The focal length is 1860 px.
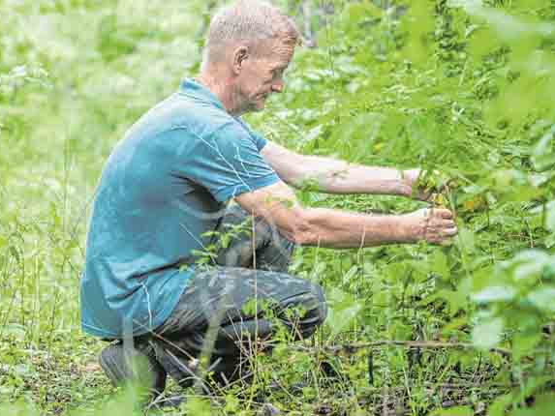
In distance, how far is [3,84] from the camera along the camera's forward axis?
10.0m

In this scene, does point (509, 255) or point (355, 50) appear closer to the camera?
point (509, 255)

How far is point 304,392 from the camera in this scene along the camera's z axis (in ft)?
18.4

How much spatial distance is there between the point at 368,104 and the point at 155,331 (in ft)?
3.64

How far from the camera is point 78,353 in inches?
302

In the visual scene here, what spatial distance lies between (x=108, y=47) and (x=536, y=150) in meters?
26.5

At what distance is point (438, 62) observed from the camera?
900cm

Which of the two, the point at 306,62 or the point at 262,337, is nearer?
the point at 262,337

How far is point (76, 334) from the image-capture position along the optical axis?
8441 millimetres

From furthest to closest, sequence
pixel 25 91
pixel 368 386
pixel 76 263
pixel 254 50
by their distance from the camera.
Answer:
pixel 25 91 → pixel 76 263 → pixel 254 50 → pixel 368 386

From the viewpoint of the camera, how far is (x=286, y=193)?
614 centimetres

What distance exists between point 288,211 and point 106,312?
794 millimetres

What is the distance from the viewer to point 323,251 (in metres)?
8.20

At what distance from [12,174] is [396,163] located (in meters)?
6.68

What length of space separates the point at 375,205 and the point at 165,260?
1.87 m

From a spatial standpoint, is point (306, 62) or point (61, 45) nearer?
point (306, 62)

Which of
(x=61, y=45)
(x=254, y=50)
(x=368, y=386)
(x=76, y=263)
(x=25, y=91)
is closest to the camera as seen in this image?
(x=368, y=386)

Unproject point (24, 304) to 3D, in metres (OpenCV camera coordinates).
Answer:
(-1.15, 0.44, 8.46)

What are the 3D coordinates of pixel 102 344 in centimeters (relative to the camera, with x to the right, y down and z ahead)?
(-78, 61, 826)

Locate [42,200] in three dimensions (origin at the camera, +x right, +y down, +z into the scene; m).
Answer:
(-1.49, -0.05, 11.83)

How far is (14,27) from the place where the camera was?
949 inches

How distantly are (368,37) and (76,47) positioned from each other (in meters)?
18.5

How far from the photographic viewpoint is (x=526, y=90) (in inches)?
149
